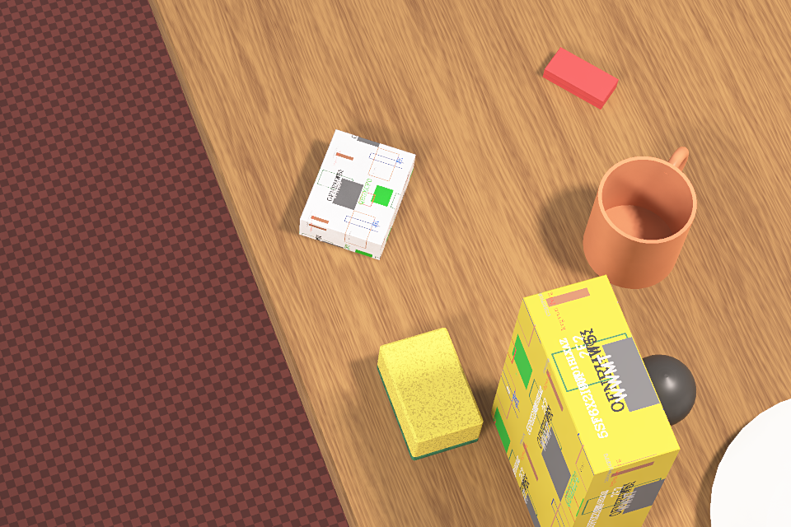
The estimated depth of the block at 580,78 from the camera is 1.79 meters.
The segment joining the point at 325,479 and the block at 580,78 has a length of 0.92 meters.
The range from the camera to the box at 581,412 is 1.44 meters.
The nearer to the camera, of the mug at 643,213 and the point at 22,137, is the mug at 643,213.
Measured from the camera, the closer of the point at 561,398 and the point at 223,229 is the point at 561,398.
The sponge at 429,394 has a depth from the camera of 1.62 meters.
